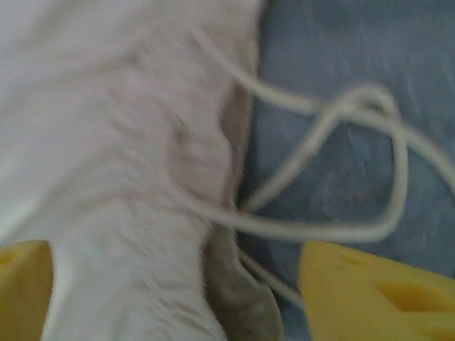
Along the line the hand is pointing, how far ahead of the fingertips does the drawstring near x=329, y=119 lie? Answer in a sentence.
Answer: Along the tool axis, the drawstring near x=329, y=119 sits beyond the tool tip by 8.4 cm.
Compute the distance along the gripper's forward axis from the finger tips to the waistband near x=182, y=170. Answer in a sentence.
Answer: Measured along the approach axis, the fingertips are short of the waistband near x=182, y=170 by 7.2 cm.
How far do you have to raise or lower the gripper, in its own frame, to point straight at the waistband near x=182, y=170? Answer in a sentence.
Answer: In the gripper frame, the vertical correction needed to align with the waistband near x=182, y=170 is 2.2 cm down.
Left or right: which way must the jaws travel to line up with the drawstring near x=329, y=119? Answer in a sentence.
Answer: To line up with the drawstring near x=329, y=119, the gripper must shift right.
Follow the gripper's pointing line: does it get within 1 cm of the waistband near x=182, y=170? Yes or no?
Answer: no
